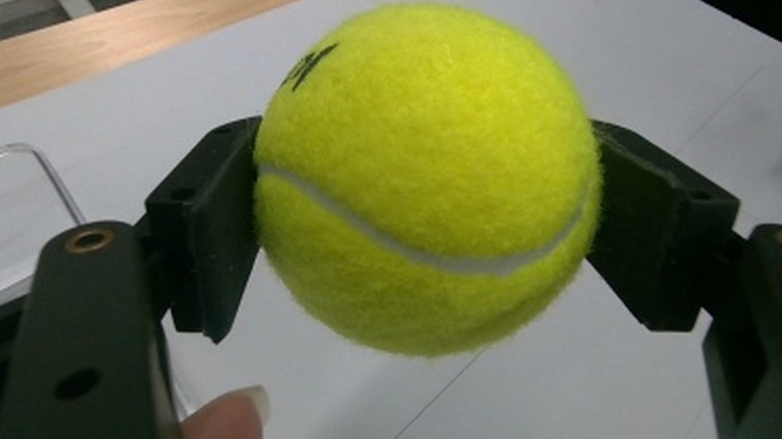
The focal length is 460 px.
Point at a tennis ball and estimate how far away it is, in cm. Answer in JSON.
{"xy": [427, 187], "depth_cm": 7.3}
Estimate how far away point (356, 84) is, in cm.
7.8
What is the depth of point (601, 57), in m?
0.39
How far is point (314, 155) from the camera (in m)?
0.08
